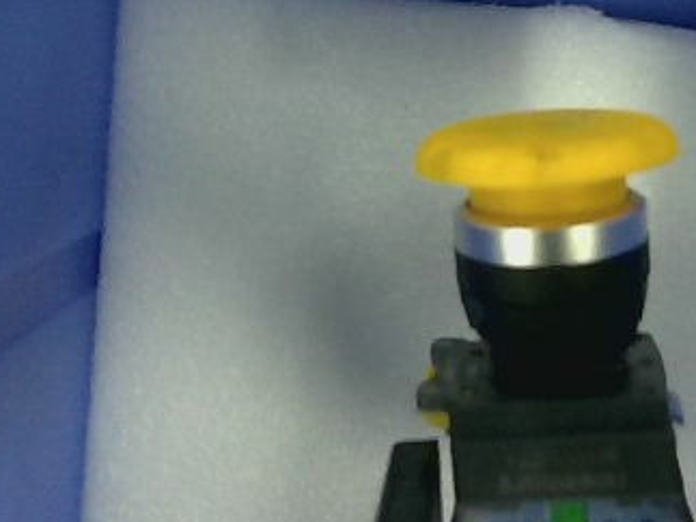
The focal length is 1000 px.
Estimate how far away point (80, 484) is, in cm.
19.5
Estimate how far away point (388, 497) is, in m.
0.137
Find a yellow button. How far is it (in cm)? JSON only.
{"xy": [531, 167], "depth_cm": 13.8}
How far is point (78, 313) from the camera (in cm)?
18.6
